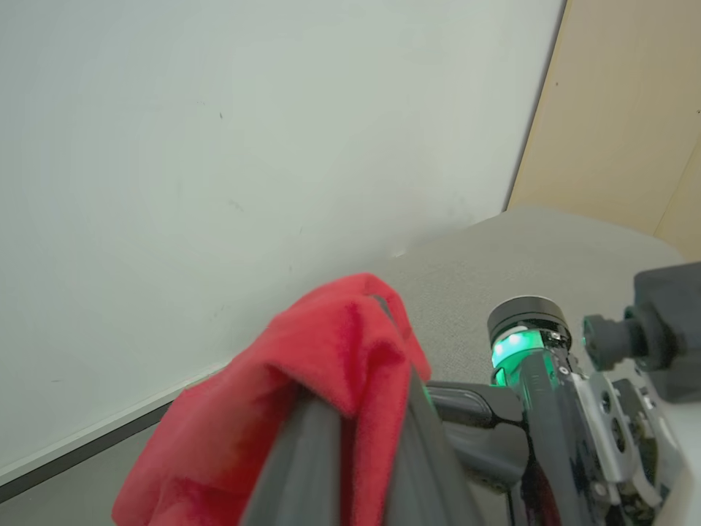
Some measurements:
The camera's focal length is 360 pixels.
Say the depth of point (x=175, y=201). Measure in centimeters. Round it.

61 centimeters.

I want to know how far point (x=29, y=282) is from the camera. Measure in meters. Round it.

0.49 meters.

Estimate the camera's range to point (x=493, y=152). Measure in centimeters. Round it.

142 centimeters.

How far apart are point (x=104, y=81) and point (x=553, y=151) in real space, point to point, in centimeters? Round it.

134 centimeters.

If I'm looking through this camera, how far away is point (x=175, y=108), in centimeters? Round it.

57 centimeters.

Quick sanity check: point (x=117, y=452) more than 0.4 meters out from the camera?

Yes.

